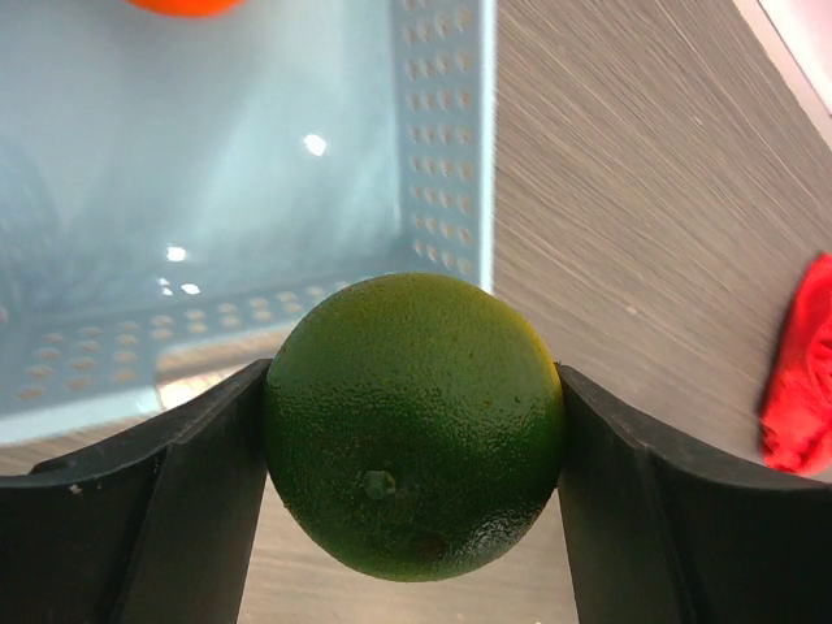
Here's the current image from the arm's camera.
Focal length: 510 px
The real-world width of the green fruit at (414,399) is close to 6.8 cm.
